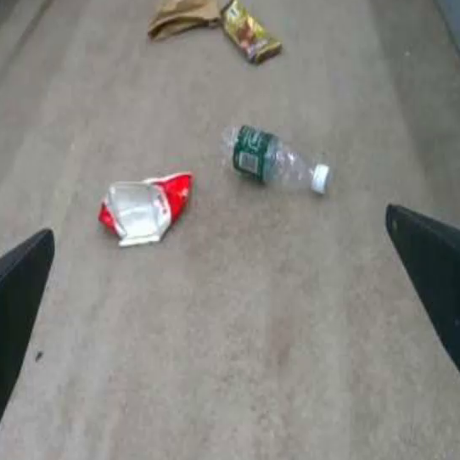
The width of the gold-brown snack wrapper @ (x=240, y=26) is 7.2 cm.
The span of the bottle @ (x=260, y=155) along its longest direction is 17.8 cm.
In the real scene, the gold-brown snack wrapper @ (x=240, y=26) and the bottle @ (x=260, y=155) are separated by 40.6 cm, point to point.
